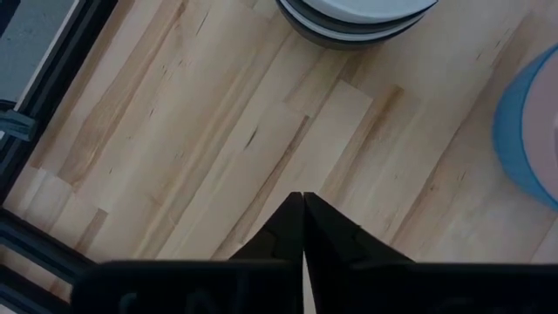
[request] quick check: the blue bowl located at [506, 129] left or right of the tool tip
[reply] Right.
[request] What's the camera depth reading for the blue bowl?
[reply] 25.2cm.
